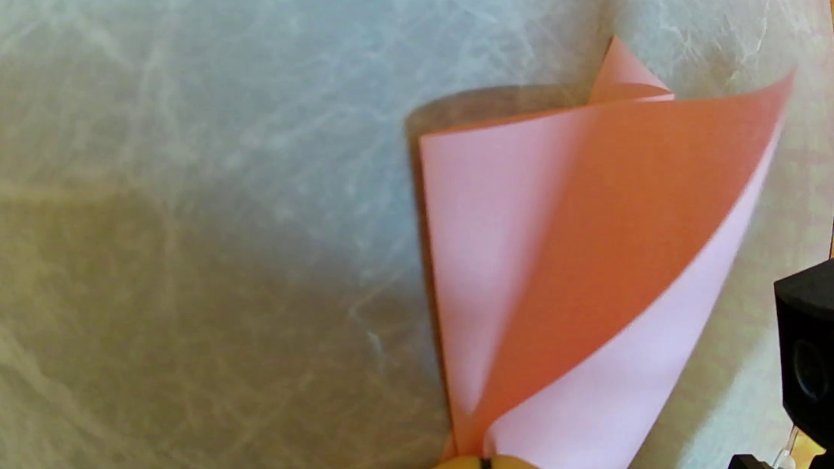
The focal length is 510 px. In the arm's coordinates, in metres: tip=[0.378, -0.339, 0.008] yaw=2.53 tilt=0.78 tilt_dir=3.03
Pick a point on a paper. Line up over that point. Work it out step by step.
Paper: at (586, 231)
Where the gripper would land: (441, 452)
Offset right in the picture ≈ 0.028 m
Offset up in the picture ≈ 0.042 m
Picture right, in the arm's axes = (cos(yaw), sin(yaw)) = (cos(2.53), sin(2.53)) = (-0.819, 0.574)
Picture up, in the arm's axes = (-sin(yaw), cos(yaw)) = (-0.574, -0.819)
Move = offset right × picture right + offset up × picture up = 0.028 × (-0.819, 0.574) + 0.042 × (-0.574, -0.819) = (-0.047, -0.018) m
Target = tip + move = (0.378, -0.339) + (-0.047, -0.018) = (0.331, -0.357) m
Length of the move = √((-0.047)² + (-0.018)²) = 0.050 m
Lined up already (within 0.02 m)? 0.050 ≥ 0.02, so no
